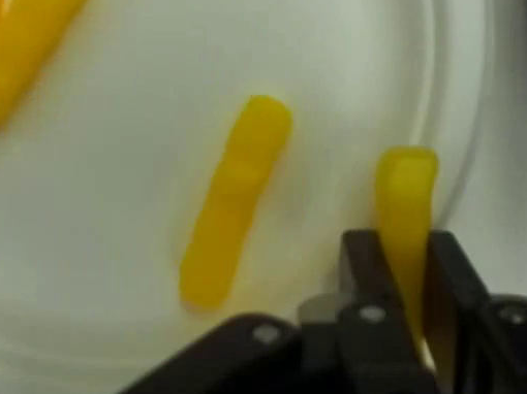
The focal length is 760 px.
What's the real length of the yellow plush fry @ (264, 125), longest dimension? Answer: 55 millimetres
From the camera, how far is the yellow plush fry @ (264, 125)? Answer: 178 millimetres
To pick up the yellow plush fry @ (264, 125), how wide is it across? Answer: 12 millimetres
